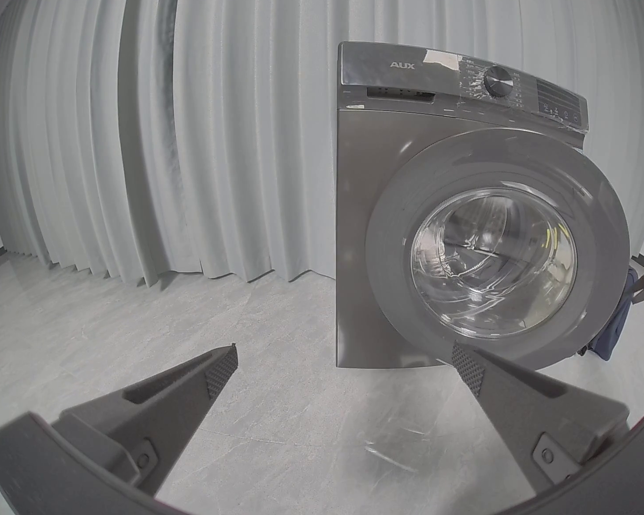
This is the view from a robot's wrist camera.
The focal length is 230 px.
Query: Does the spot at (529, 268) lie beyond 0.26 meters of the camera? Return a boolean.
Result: true
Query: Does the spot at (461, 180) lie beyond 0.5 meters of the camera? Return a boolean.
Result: false
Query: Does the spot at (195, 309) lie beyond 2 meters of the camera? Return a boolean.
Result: false
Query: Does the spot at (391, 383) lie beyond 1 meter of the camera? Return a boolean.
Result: false
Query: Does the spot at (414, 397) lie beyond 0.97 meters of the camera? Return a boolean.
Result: false
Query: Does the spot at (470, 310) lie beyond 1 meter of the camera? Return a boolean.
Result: false
